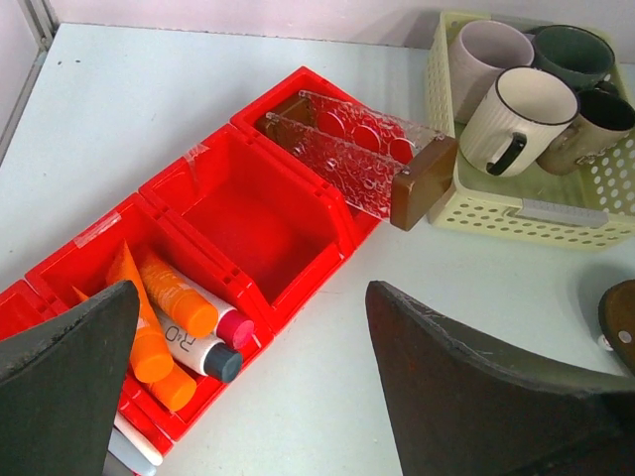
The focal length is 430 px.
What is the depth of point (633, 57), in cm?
62.1
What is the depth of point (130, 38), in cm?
61.2
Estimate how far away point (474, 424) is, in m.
0.075
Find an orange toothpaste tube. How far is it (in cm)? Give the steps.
Position in the image: (174, 297)
Opposite edges: (162, 310), (186, 283)
Size in pixels = sqrt((186 - 162)**2 + (310 - 283)**2) = 36 px
Actual size ~ 2.9 cm
Depth = focal length * actual size / size in pixels = 430 * 2.9 / 36 = 34.6 cm
